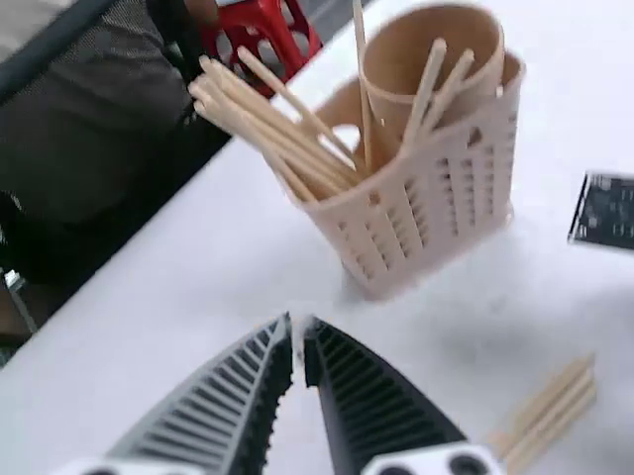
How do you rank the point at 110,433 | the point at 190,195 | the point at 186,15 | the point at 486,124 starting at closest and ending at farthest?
the point at 486,124
the point at 110,433
the point at 190,195
the point at 186,15

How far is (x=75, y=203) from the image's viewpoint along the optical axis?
706 mm

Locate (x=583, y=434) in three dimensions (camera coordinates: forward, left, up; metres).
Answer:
(0.281, -0.168, -0.124)

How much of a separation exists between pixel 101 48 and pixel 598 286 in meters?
0.624

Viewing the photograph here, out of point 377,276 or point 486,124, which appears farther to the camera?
point 377,276

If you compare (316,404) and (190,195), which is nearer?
(316,404)

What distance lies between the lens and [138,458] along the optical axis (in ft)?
0.256

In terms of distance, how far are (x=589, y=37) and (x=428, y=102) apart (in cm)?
31.6

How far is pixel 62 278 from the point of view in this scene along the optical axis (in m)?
0.746

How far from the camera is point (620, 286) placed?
1.026 feet

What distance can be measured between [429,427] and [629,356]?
27.6 cm

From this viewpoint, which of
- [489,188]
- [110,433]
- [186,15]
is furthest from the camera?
[186,15]

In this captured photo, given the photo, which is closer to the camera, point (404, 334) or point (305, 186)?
point (305, 186)

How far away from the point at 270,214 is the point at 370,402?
36.8cm

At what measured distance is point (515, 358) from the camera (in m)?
0.313

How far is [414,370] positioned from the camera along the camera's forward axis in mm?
334

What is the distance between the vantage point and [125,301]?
46.8cm

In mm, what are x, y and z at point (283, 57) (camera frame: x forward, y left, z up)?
(1411, 104, 569)

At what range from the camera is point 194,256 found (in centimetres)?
46.3

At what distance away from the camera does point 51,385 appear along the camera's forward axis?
0.450 metres

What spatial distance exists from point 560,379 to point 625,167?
0.582 feet

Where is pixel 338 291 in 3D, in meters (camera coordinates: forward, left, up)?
(0.386, -0.018, -0.046)

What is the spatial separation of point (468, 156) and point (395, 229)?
6.3cm
